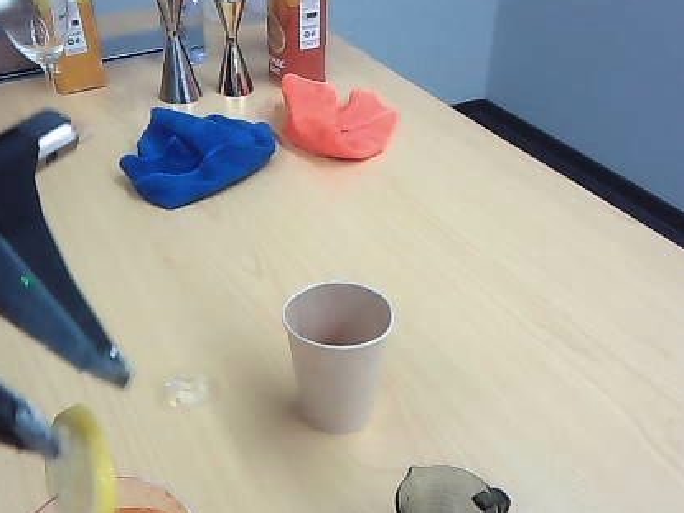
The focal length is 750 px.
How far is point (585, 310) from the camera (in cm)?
65.6
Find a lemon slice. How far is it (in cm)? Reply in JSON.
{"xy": [81, 477], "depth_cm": 25.2}
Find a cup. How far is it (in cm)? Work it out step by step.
Location: (338, 320)
Endpoints: (338, 282), (338, 432)
Apparent size = 432 - 282 = 150 px
True size ~ 10.9 cm
Distance from the camera = focal length * true size / apparent size = 750 * 10.9 / 150 = 54.5 cm
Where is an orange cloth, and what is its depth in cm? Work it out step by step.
Location: (353, 131)
Endpoints: (287, 109), (391, 132)
Apparent size = sqrt((391 - 287)**2 + (132 - 109)**2) = 107 px
True size ~ 13.0 cm
Distance from the camera = focal length * true size / apparent size = 750 * 13.0 / 107 = 91.1 cm
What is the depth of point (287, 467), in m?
0.526
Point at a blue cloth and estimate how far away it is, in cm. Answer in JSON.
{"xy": [192, 155], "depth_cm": 84.9}
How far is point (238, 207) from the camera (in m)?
0.806
